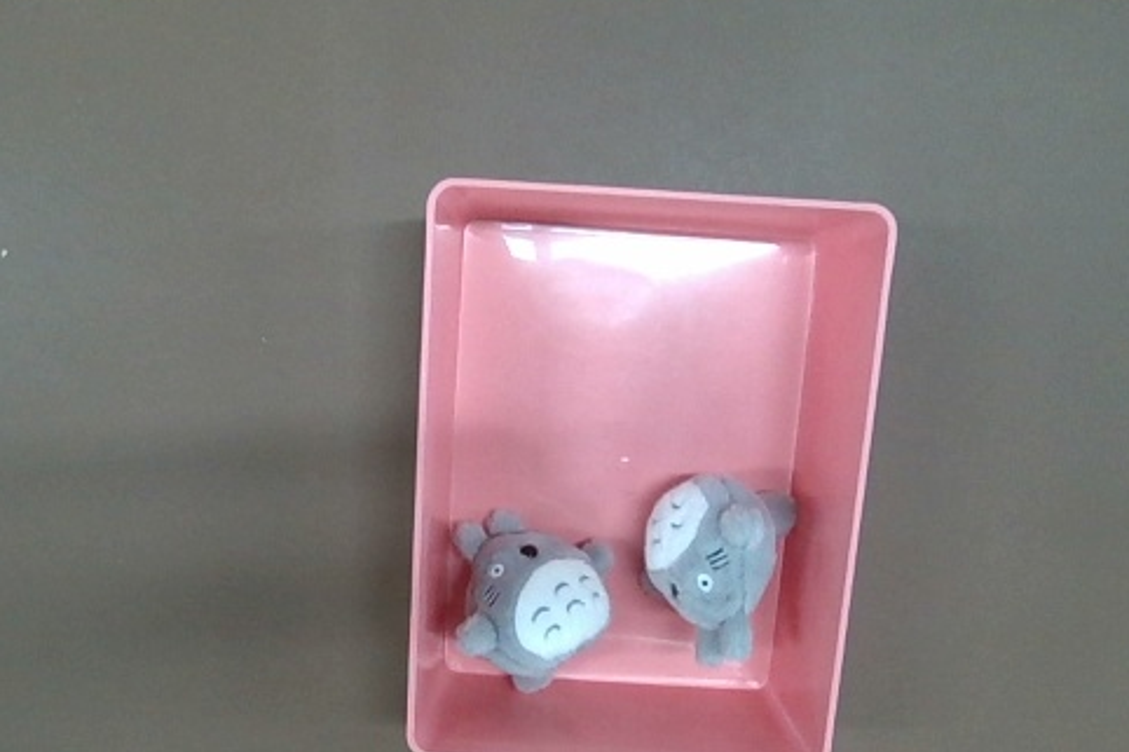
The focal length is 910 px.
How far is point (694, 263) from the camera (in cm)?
56.1
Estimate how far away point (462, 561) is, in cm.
59.7
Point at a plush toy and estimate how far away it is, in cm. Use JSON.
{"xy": [537, 598], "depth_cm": 52.9}
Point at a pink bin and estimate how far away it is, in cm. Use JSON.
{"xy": [626, 340], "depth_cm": 57.0}
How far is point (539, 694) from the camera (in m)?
0.592
